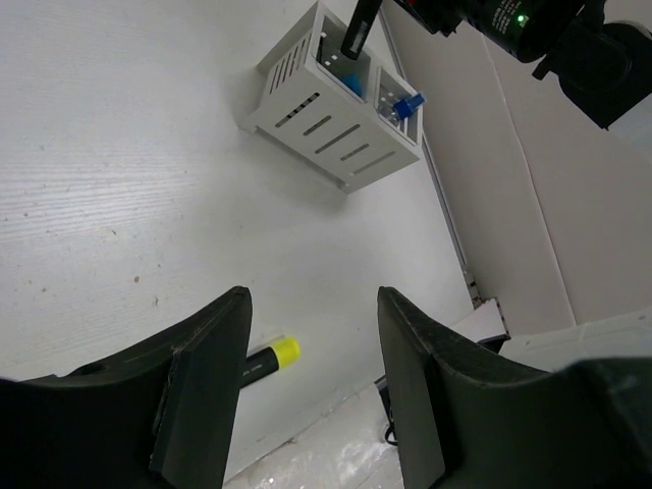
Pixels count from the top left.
point [248, 177] z-depth (centimetres) = 47.2
point [377, 442] z-depth (centimetres) = 50.7
point [575, 238] z-depth (centimetres) = 68.0
point [2, 156] z-depth (centimetres) = 31.6
point [415, 99] z-depth (centimetres) = 50.8
point [330, 460] z-depth (centimetres) = 45.4
depth of point [586, 152] (centimetres) = 64.3
